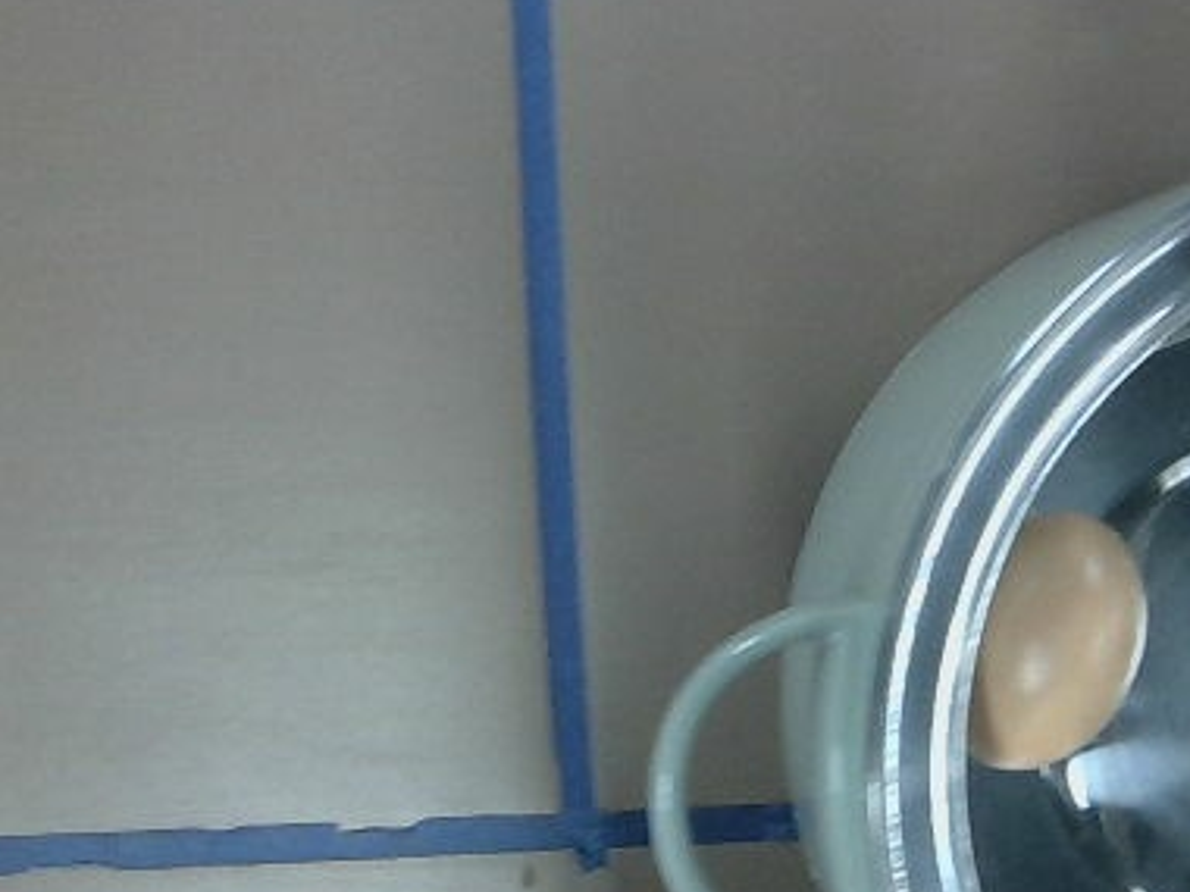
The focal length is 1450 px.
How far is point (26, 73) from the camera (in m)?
0.366
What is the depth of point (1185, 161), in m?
0.375
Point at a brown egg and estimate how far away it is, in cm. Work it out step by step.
Location: (1063, 633)
Edges: (1028, 768), (1095, 521)
Span in the image = √((1095 - 1028)² + (768 - 521)²) = 256 px
Physical span ≈ 5.4 cm
Depth = focal length × physical span / span in the image = 1450 × 5.4 / 256 = 30.6 cm
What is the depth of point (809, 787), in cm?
27.3
